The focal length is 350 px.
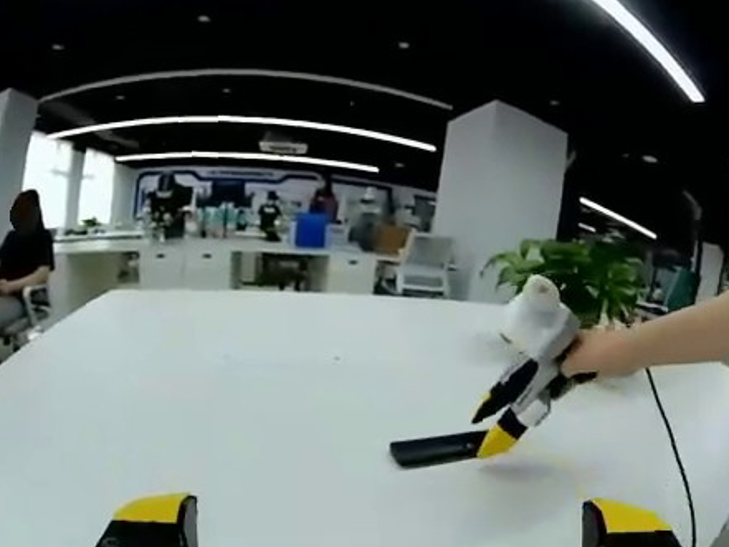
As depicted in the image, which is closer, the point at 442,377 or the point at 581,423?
the point at 581,423

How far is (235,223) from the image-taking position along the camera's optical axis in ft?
13.457

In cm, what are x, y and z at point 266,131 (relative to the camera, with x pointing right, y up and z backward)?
(-145.9, 213.7, -477.3)

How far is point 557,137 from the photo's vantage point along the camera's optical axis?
2.943 metres

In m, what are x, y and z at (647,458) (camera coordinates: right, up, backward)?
(0.407, -0.252, -0.327)

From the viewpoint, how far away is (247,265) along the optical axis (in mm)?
3253

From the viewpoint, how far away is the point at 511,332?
1.078 ft

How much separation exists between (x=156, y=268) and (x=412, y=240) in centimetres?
204.5

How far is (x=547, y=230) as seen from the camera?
3042 mm

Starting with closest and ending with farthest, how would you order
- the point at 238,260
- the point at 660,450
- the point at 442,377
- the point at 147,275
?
the point at 660,450, the point at 442,377, the point at 147,275, the point at 238,260

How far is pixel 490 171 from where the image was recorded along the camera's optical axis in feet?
9.404

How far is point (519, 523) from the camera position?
9.62 inches

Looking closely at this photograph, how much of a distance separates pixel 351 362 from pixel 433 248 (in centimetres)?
239.4

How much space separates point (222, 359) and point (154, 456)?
27.9 cm

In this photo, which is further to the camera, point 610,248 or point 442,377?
point 610,248

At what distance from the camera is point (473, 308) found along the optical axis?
1212 mm

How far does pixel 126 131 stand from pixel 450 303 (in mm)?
5184

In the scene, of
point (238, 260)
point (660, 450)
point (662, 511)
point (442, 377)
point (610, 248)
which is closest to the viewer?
point (662, 511)

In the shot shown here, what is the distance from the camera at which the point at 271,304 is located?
3.129ft

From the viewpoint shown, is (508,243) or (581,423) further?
(508,243)

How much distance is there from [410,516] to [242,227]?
14.024ft

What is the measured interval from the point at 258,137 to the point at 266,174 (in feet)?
1.972

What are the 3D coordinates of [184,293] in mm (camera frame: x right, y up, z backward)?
(-561, -44, -987)
